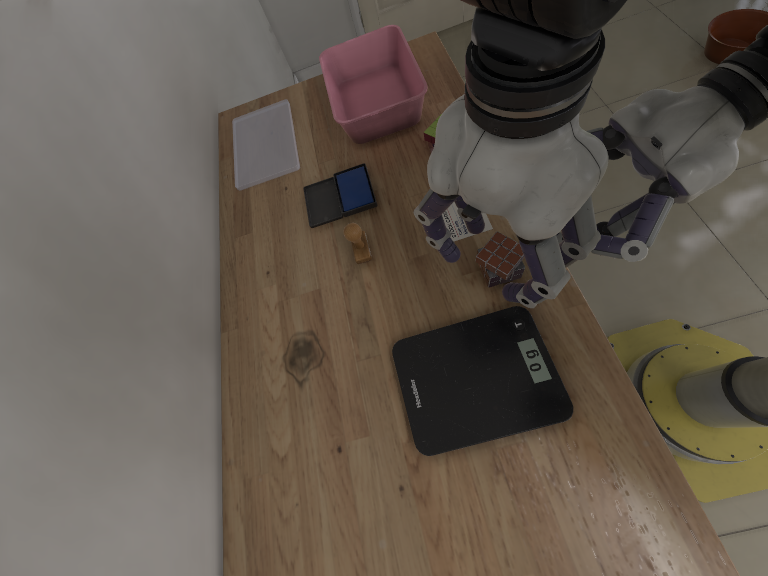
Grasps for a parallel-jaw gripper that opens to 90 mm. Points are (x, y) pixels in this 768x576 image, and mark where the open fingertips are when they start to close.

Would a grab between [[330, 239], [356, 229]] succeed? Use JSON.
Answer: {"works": false, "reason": "finger_hits_object"}

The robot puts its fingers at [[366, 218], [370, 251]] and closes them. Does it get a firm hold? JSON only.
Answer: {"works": false, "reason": "slips"}

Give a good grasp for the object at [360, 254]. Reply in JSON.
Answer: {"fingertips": [[342, 242], [368, 233]]}

